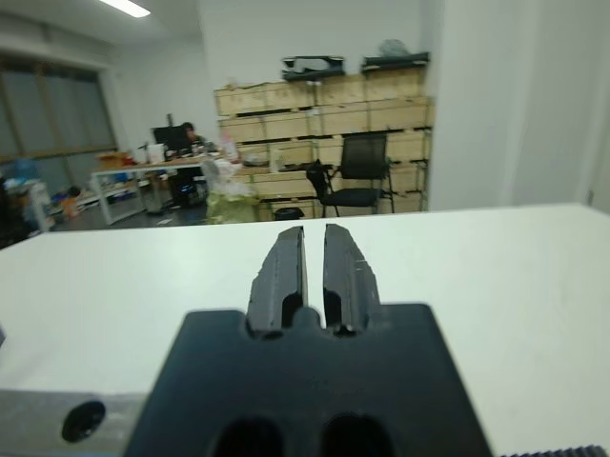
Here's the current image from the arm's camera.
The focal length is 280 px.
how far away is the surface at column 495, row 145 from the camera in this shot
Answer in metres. about 2.418 m
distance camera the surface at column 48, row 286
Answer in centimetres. about 47.4 cm
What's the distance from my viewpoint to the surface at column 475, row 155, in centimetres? about 247.7 cm
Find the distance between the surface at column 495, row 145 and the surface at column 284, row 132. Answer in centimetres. about 200.8 cm
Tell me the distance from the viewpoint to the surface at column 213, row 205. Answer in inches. about 99.9 in
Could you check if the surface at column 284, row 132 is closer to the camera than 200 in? yep
